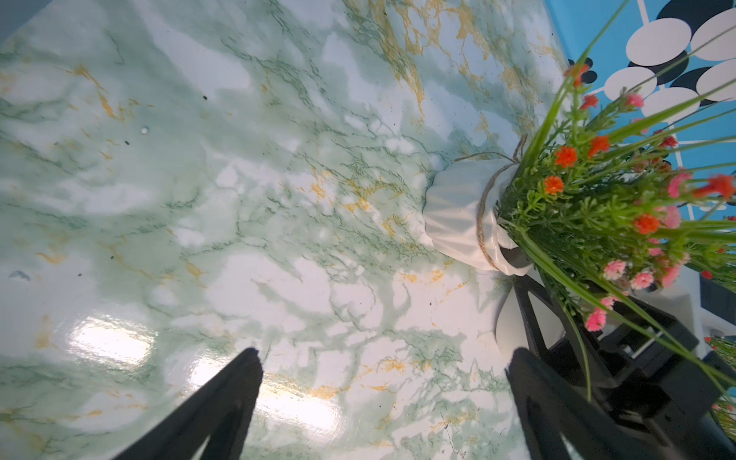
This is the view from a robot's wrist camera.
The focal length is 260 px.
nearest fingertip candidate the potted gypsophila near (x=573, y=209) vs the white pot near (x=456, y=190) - The potted gypsophila
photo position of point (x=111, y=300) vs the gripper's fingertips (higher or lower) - Higher
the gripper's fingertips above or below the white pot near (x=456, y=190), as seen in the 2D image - Below
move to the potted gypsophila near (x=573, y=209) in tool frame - Right by 107 mm, up by 27 mm and forward by 67 mm
